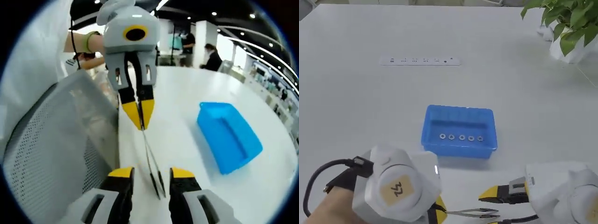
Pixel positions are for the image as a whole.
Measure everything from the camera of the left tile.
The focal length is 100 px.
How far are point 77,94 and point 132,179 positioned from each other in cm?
20.5

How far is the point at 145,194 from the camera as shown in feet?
0.396

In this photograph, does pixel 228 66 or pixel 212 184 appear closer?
pixel 212 184

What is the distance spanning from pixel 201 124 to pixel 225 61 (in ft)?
5.578

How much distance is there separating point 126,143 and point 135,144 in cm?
1.9

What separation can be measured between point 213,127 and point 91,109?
0.269m

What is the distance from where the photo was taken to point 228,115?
0.735 feet

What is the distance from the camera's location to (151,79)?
14.4cm

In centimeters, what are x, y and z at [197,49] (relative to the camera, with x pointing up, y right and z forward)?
(265.1, 179.3, 275.3)

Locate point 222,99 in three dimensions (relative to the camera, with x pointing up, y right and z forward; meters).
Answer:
(0.085, 0.313, 0.339)

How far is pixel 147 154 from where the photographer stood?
176 millimetres

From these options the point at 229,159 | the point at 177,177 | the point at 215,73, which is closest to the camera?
the point at 177,177

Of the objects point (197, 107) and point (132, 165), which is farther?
point (197, 107)

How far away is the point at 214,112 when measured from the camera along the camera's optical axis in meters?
0.228

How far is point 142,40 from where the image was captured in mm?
101

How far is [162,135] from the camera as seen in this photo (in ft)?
0.688

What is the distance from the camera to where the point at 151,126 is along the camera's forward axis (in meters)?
0.228
